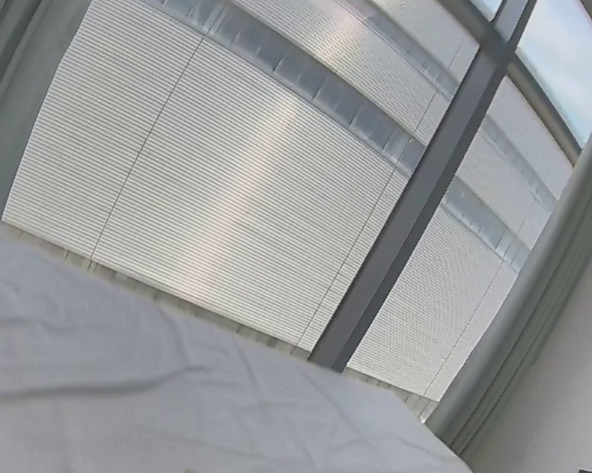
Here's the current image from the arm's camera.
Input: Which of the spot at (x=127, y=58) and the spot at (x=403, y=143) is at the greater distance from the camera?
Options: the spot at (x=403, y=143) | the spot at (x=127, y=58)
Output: the spot at (x=403, y=143)
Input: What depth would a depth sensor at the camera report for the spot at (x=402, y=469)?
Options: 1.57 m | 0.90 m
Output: 0.90 m
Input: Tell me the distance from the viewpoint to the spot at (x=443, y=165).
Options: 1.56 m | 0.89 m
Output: 1.56 m
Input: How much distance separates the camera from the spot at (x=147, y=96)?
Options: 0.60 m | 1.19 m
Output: 1.19 m
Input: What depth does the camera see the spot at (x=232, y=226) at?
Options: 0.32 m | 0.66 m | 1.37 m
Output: 1.37 m
